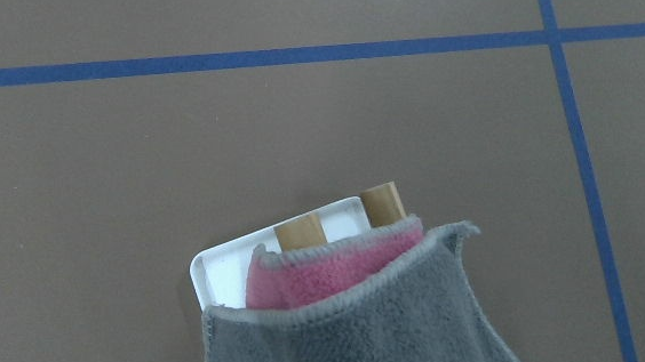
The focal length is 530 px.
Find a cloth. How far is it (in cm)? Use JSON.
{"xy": [293, 279], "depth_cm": 16.3}
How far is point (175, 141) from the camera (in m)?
0.298
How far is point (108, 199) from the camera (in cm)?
28.5
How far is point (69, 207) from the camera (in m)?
0.281
